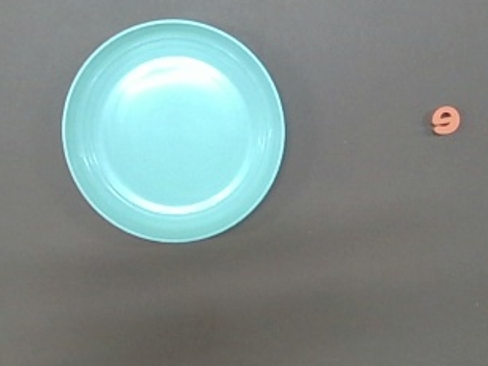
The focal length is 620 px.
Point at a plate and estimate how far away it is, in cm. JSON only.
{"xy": [175, 121], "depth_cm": 56.2}
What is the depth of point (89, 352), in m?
0.59
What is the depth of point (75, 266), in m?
0.58
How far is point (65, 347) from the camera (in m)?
0.59
